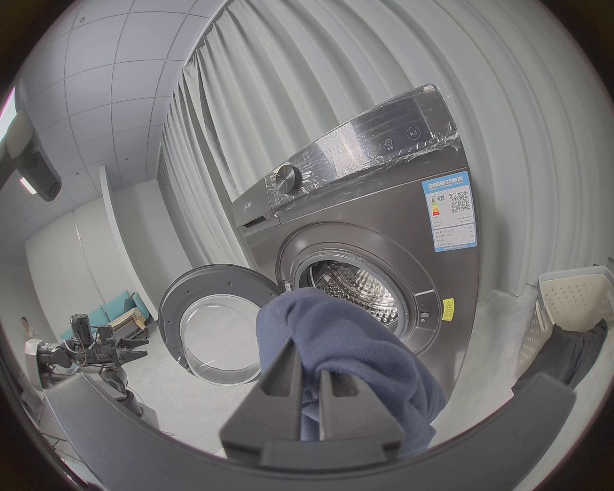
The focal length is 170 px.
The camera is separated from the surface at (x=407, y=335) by 0.317 m.
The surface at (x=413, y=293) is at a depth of 0.278 m.
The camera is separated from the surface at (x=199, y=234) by 2.040 m.
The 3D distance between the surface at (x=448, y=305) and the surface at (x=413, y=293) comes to 0.069 m.
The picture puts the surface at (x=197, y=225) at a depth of 1.952 m.
